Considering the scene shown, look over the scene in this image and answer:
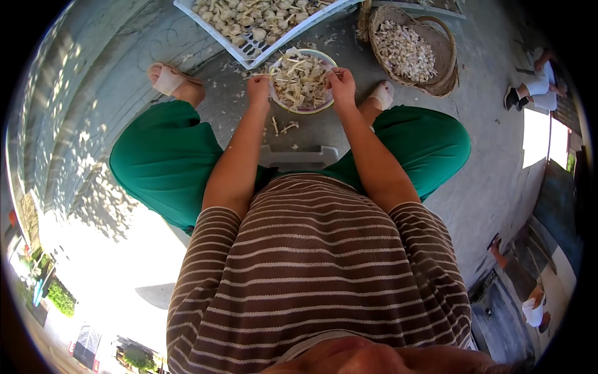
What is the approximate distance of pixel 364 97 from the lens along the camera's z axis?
677 mm

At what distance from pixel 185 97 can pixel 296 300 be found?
0.62m

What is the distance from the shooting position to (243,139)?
13.86 inches

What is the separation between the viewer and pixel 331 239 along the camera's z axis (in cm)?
22.6

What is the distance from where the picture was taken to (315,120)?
0.76 metres

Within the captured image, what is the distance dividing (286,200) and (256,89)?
29.2 centimetres

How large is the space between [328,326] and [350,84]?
46.3 centimetres

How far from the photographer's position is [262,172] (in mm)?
456

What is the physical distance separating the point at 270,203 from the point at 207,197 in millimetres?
126

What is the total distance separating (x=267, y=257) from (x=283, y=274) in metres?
0.03

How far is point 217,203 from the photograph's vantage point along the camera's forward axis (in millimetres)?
309

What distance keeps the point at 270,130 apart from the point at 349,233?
61.5cm

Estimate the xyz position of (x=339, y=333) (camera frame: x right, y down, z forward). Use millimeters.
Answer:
(43, 134, 148)

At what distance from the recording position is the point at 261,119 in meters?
0.39

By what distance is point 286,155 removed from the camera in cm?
70.6

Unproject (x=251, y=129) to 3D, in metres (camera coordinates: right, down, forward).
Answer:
(-0.087, -0.131, 0.364)

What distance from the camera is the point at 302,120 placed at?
2.429 ft

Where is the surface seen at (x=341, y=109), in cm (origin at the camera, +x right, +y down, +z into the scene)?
(10.3, -18.9, 38.9)
